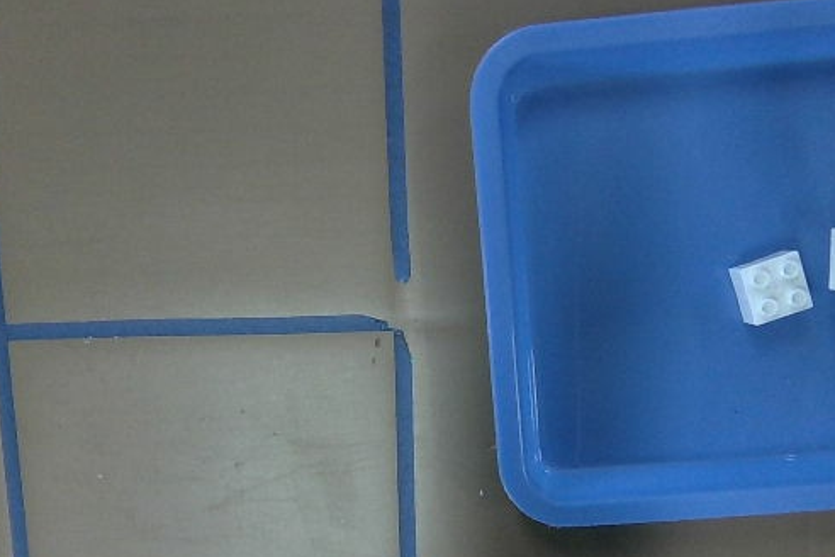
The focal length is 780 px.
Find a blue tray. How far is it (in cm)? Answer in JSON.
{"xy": [664, 150], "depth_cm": 43.6}
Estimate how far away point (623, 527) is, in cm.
46.8
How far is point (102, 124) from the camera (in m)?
0.450
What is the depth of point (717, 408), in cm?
45.5
